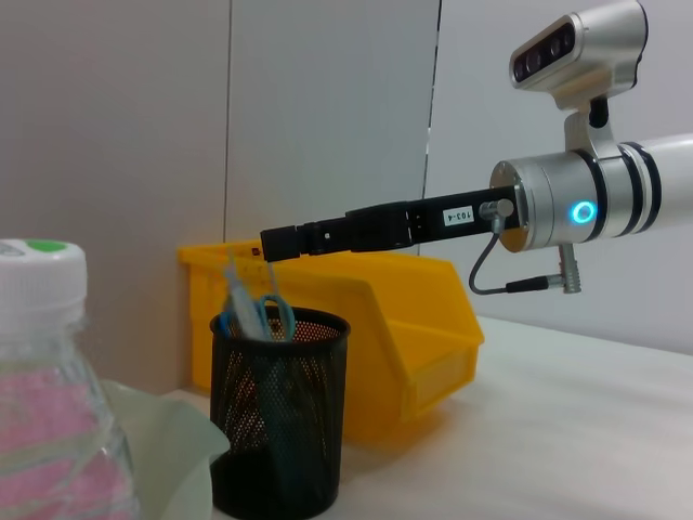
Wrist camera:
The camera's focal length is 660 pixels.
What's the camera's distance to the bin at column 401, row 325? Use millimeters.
Looks like 576 mm.

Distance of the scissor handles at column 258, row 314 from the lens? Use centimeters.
The depth is 39.8 cm.

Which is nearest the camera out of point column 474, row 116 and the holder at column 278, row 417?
The holder at column 278, row 417 is closest.

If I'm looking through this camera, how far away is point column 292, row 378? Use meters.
Depth: 0.357 m.

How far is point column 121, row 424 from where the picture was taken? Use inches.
Approximately 15.3 in.

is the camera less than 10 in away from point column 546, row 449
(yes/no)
No

